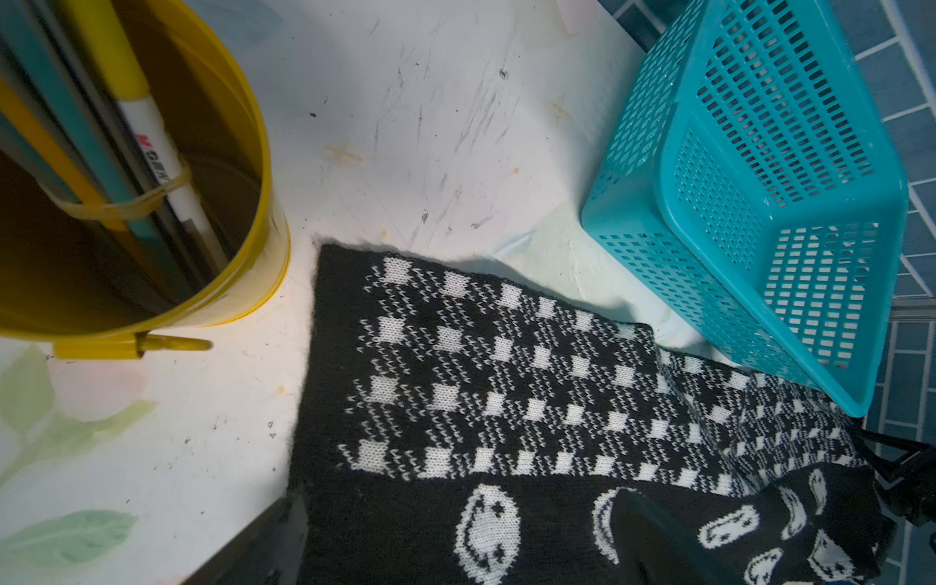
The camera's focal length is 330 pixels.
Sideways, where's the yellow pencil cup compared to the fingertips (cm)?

9.9 to the left

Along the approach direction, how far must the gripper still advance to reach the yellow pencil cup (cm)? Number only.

8.3

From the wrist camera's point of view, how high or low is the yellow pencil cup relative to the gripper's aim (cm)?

10.5 up

